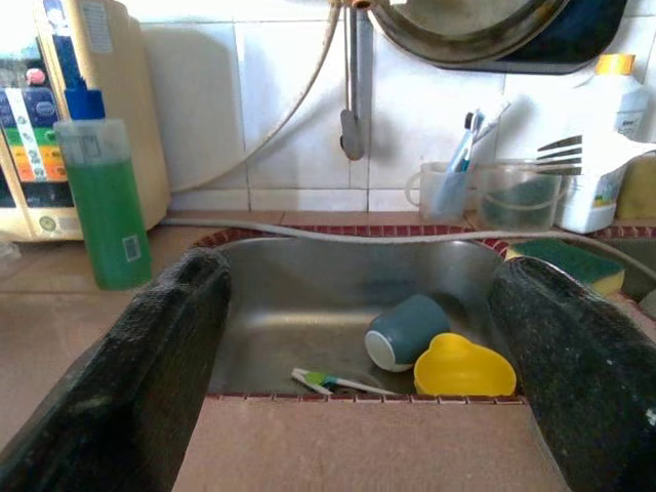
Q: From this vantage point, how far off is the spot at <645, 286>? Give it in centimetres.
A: 59.6 centimetres
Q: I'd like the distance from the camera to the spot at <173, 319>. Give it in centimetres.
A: 7.1 centimetres
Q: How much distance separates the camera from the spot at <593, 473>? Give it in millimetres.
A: 67 millimetres
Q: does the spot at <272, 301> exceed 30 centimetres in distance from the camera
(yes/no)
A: Yes
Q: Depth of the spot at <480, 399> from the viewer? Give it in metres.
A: 0.296 metres
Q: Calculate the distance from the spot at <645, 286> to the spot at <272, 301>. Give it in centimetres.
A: 55.3 centimetres
